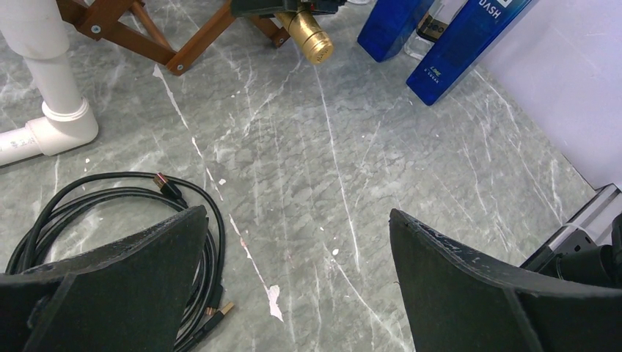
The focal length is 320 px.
What is the position of the blue bottle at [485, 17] expressed in the camera frame? Axes: x right, y up, z backward. Answer in mm.
Answer:
[226, 207, -405]
